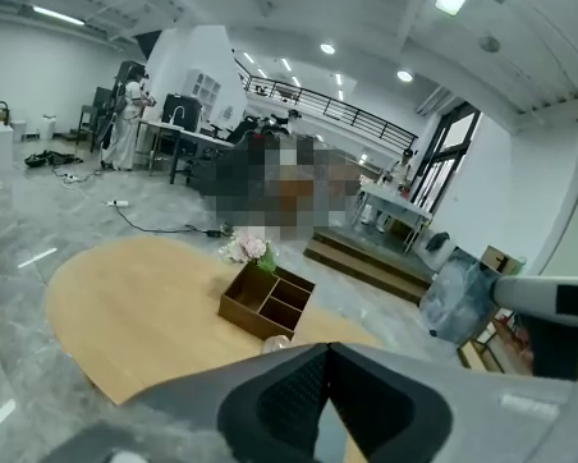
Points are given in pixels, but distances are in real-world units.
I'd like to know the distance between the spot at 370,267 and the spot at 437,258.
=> around 3.8 feet
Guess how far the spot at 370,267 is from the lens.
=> around 6.4 feet
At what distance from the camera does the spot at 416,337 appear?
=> around 4.0 feet
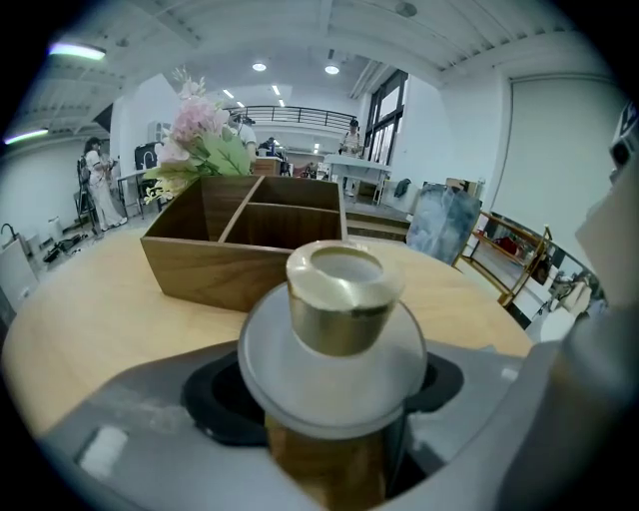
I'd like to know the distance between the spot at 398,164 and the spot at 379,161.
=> around 4.3 feet
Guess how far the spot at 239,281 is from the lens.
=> around 0.3 feet
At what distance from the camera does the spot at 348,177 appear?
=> around 8.4 feet
